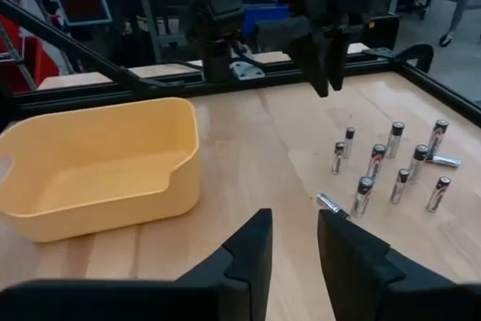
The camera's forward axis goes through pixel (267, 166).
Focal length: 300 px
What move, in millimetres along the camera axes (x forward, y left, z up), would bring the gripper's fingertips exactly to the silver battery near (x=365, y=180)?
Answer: 183, -84, 4
